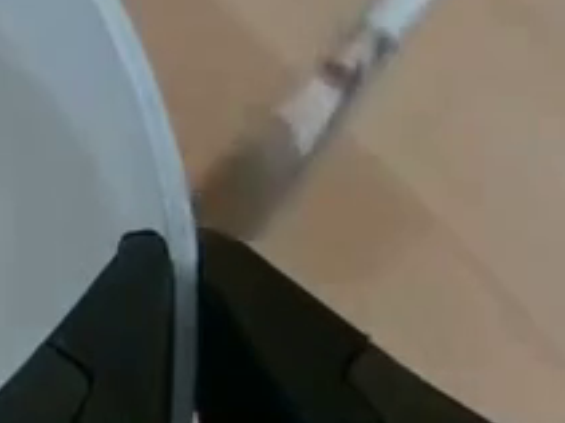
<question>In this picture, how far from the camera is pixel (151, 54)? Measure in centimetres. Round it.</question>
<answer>About 23 cm.</answer>
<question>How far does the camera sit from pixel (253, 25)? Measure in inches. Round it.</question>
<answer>About 9 in.</answer>
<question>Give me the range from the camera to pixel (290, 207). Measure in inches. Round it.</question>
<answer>About 9 in.</answer>
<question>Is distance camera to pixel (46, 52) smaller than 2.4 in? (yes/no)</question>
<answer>No.</answer>
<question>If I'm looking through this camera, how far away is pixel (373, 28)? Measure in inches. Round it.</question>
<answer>About 9 in.</answer>
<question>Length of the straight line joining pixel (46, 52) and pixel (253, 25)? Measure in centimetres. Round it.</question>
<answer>About 11 cm.</answer>
